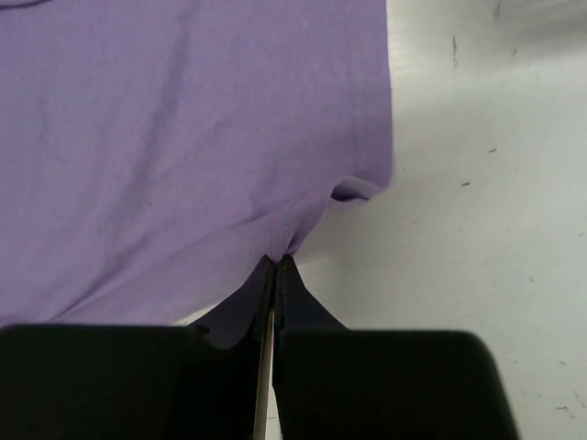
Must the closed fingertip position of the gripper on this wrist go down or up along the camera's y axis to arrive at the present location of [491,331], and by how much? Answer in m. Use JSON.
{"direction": "down", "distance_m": 0.051}

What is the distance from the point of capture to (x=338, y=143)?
0.198 meters

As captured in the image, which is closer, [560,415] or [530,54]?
[530,54]

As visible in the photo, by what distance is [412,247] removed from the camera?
0.214 metres

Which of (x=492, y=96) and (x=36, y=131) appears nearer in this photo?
(x=492, y=96)

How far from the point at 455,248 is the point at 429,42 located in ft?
0.376

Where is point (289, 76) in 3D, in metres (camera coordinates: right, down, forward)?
(-0.002, -0.079, 0.190)

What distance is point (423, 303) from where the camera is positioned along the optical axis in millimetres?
226

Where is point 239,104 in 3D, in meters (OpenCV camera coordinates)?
(-0.029, -0.066, 0.196)

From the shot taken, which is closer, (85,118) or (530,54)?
(530,54)

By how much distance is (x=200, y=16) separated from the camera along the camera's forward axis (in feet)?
0.602

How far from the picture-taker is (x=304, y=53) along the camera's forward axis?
0.186 meters

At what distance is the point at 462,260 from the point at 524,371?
9.4 cm

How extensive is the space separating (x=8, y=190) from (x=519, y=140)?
0.302 m

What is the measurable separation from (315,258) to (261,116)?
89 millimetres

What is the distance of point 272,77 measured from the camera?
19.0 cm

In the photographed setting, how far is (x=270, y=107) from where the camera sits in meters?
0.195

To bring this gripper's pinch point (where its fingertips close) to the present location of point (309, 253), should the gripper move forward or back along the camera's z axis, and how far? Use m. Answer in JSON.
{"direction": "forward", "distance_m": 0.071}

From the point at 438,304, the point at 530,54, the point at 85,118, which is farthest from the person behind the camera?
the point at 438,304

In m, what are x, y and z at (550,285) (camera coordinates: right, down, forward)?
(0.156, 0.036, 0.216)

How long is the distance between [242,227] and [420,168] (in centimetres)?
10.8

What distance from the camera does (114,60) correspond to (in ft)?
0.632

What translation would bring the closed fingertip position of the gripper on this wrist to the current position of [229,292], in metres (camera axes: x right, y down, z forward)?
(-0.034, 0.026, 0.079)

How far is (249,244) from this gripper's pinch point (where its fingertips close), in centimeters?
6.9

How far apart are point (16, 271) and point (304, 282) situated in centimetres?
19.5

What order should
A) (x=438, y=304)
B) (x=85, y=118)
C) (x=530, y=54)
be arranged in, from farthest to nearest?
(x=438, y=304)
(x=85, y=118)
(x=530, y=54)

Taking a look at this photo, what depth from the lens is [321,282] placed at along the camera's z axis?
22.6cm
